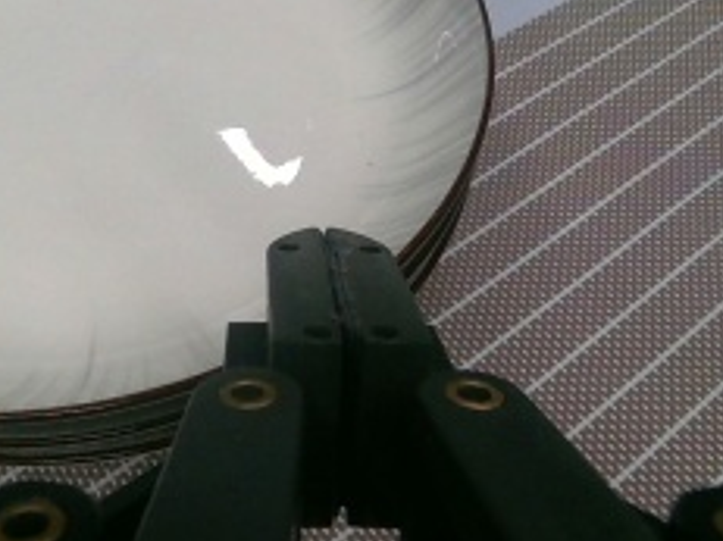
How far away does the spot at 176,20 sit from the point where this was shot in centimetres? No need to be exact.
Approximately 20cm
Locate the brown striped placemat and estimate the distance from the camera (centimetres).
702,211, 19cm
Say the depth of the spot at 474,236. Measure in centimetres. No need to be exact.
Approximately 18cm
